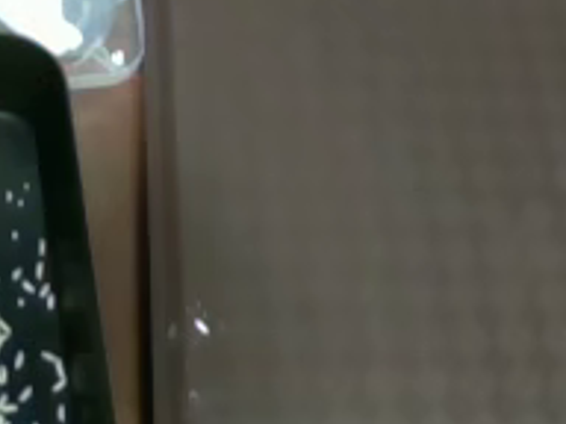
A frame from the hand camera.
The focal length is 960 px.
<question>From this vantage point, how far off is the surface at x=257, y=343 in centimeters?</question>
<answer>about 35.7cm</answer>
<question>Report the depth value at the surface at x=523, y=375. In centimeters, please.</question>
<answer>about 37.9cm</answer>
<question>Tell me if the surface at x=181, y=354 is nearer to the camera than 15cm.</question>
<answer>no</answer>
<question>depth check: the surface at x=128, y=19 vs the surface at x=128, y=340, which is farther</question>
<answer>the surface at x=128, y=19</answer>
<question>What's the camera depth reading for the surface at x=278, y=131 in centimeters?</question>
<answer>about 40.0cm</answer>
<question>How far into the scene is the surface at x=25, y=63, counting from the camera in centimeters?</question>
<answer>about 35.1cm</answer>
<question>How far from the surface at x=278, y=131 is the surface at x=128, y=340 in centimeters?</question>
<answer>about 10.9cm</answer>
